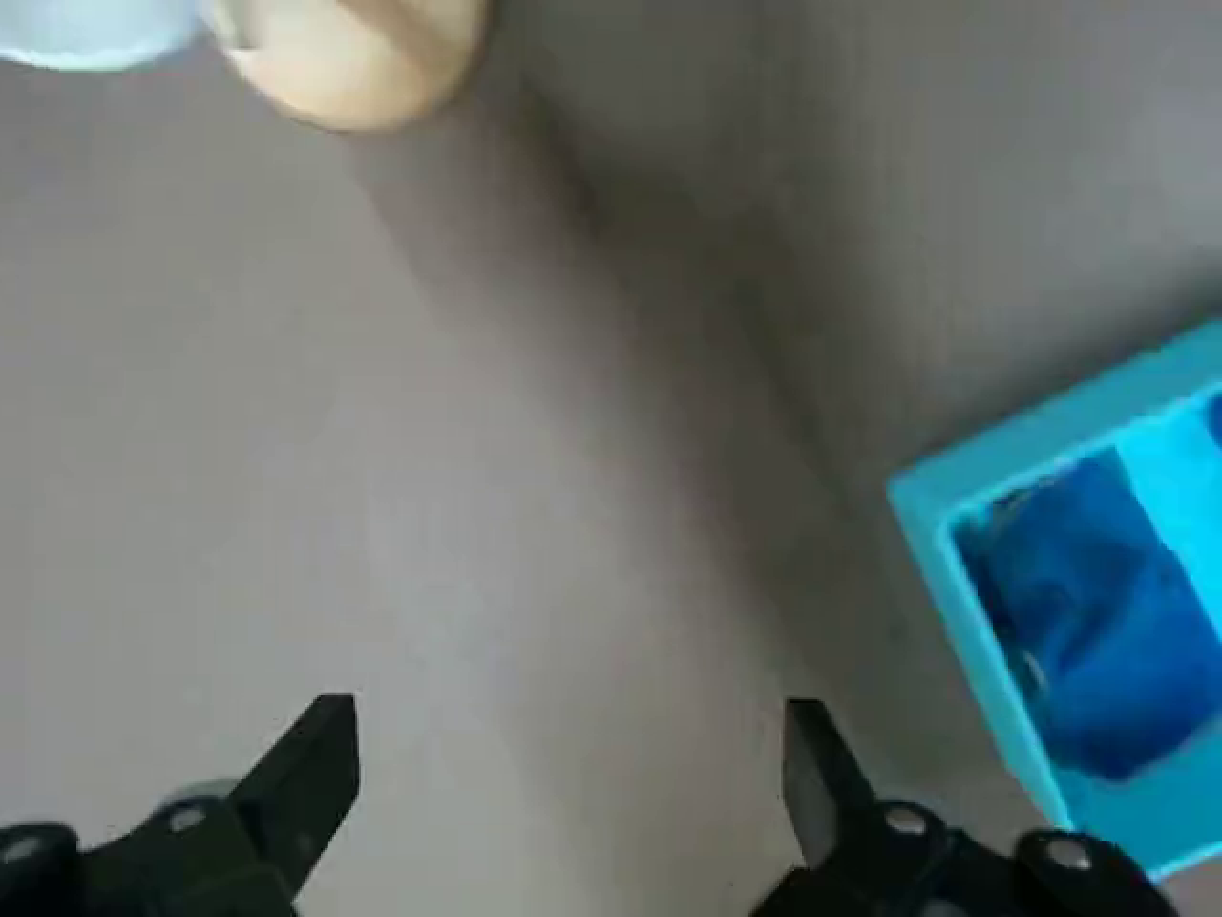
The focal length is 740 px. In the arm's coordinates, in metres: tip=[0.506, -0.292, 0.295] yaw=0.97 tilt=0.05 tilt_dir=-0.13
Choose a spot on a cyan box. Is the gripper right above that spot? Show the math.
Cyan box: pixel (1165, 812)
Where the gripper would land: (597, 467)
Gap right in the picture ~ 0.326 m
Gap up in the picture ~ -0.191 m
Picture right, in the arm's axes = (cos(yaw), sin(yaw)) = (cos(0.97), sin(0.97)) = (0.565, 0.825)
Picture up, in the arm's axes = (-sin(yaw), cos(yaw)) = (-0.825, 0.565)
Move = gap right * picture right + gap up * picture up = 0.326 * (0.565, 0.825) + (-0.191) * (-0.825, 0.565) = (0.342, 0.161) m
Goal = tip + move = (0.506, -0.292) + (0.342, 0.161) = (0.848, -0.131) m
Length of the move = sqrt(0.342**2 + 0.161**2) = 0.378 m
Lined up (within 0.02 m)? 0.378 >= 0.02, so no
